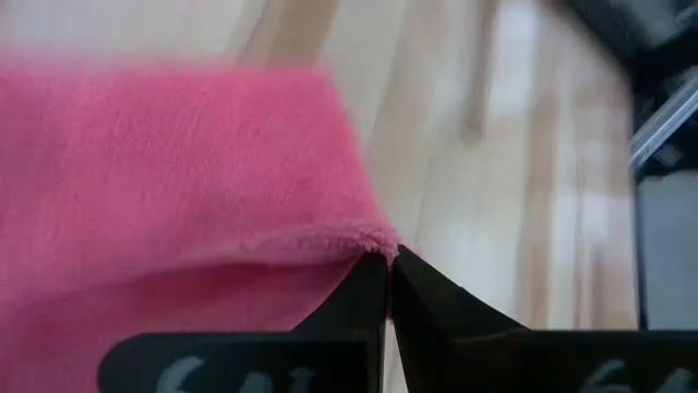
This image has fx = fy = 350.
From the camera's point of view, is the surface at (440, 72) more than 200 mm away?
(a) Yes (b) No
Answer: a
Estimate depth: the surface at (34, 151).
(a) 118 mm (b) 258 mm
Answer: a
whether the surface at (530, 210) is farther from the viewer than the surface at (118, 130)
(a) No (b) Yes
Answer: b
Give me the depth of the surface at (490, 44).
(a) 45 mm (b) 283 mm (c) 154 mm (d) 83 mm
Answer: b
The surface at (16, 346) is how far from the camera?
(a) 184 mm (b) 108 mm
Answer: b
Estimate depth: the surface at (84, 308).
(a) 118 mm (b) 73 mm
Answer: a
